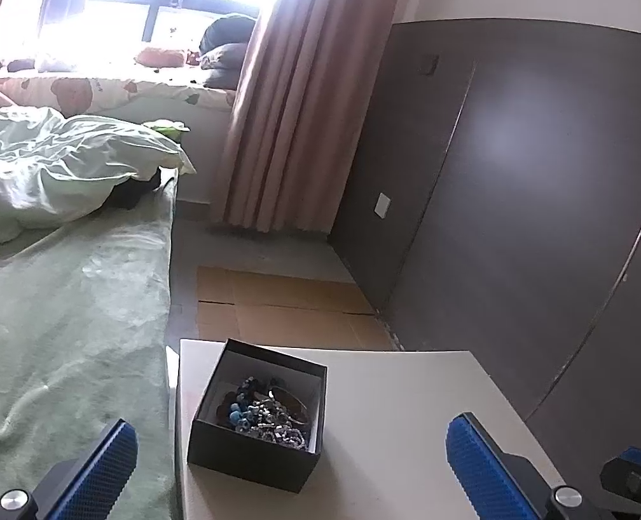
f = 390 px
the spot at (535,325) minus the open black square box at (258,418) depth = 0.52 m
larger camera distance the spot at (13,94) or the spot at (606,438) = the spot at (13,94)
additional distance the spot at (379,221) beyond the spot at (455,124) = 0.40 m
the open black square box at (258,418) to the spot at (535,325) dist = 0.78 m
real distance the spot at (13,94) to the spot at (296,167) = 1.41 m
